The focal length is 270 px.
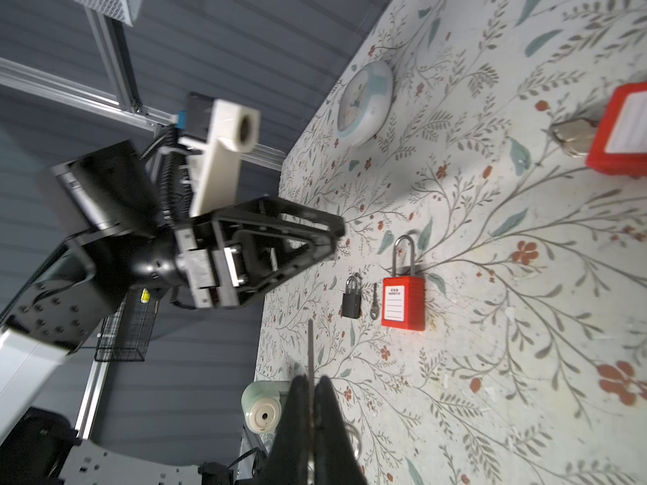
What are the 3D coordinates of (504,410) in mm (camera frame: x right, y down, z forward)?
(117, 101, 182)

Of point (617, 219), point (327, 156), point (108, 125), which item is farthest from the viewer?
point (108, 125)

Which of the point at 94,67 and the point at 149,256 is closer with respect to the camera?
the point at 149,256

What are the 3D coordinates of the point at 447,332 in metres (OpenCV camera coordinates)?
(0.101, 0.070, 0.230)

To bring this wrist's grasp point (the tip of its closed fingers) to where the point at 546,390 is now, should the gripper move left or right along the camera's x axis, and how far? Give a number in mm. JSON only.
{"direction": "right", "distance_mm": 134}

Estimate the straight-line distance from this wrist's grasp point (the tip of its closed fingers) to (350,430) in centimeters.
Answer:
28.0

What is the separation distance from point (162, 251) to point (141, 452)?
72.5 cm

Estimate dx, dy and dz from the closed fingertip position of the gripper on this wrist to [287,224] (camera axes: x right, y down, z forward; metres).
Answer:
(-0.020, -0.060, 0.089)

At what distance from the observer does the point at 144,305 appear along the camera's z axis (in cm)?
69.6

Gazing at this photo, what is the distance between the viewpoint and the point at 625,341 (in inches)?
5.51

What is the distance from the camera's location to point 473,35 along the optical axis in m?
0.256

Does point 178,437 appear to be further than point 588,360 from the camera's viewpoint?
Yes

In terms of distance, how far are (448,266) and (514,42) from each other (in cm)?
17.5

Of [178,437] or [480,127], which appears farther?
[178,437]

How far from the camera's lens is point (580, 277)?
0.521ft

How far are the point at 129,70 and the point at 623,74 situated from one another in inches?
33.61

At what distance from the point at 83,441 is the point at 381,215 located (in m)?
0.476

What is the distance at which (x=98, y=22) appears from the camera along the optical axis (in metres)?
0.494

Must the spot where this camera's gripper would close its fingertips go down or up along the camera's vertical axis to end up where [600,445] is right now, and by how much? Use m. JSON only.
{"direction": "down", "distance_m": 0.045}

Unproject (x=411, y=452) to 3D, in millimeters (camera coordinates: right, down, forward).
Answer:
(75, 170, 242)

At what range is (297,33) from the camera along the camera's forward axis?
1.710 ft

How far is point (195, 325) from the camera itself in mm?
756

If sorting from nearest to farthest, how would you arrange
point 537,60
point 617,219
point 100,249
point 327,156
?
1. point 617,219
2. point 537,60
3. point 100,249
4. point 327,156

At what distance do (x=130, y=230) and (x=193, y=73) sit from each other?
58.0 cm

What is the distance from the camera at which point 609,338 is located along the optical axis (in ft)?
0.475

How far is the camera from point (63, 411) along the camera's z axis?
1.996 ft
